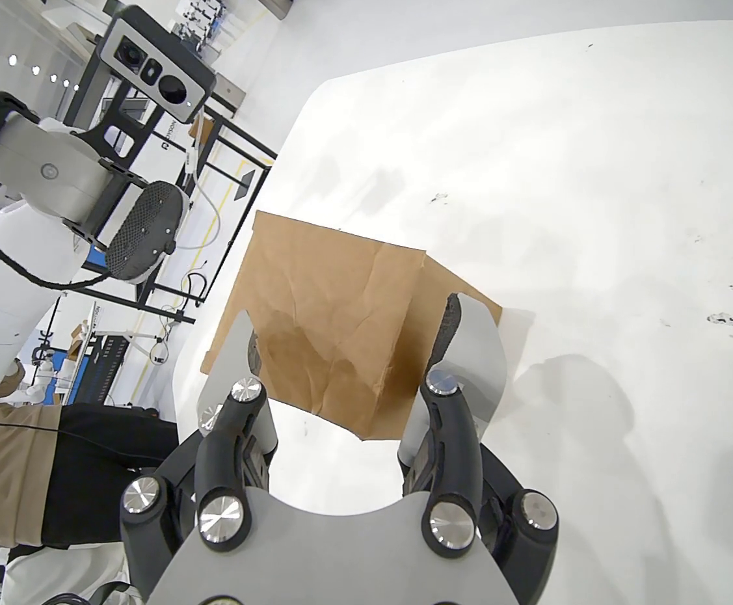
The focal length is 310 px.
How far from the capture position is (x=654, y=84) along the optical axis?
0.522 feet

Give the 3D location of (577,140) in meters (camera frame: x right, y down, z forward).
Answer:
(0.120, -0.093, 0.181)

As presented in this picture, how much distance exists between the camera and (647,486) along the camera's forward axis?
0.119 metres

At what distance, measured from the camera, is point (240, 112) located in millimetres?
3304

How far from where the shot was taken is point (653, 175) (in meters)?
0.150

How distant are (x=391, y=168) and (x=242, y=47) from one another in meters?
4.786

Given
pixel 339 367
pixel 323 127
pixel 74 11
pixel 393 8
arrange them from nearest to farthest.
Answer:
1. pixel 339 367
2. pixel 323 127
3. pixel 393 8
4. pixel 74 11

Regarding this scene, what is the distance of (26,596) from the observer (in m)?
0.853

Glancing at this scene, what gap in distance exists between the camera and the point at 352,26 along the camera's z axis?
199.6 centimetres

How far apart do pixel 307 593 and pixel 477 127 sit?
27.3cm

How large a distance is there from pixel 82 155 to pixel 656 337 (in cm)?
30.8

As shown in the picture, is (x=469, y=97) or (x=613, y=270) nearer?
(x=613, y=270)

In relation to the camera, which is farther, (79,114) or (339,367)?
(79,114)

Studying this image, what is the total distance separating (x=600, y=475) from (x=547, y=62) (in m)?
0.247

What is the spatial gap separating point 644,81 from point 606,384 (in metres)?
0.162

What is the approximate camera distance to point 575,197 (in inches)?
6.85

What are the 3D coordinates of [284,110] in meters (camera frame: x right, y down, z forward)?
(-0.664, -1.478, 2.380)

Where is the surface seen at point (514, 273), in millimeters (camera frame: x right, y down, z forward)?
(84, -16, 186)

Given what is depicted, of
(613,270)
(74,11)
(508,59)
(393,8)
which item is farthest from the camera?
(74,11)

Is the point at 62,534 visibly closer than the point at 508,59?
No

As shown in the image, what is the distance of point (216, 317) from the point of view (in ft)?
1.670

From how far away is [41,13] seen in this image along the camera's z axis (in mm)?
3155

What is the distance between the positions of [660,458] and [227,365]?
0.168 m
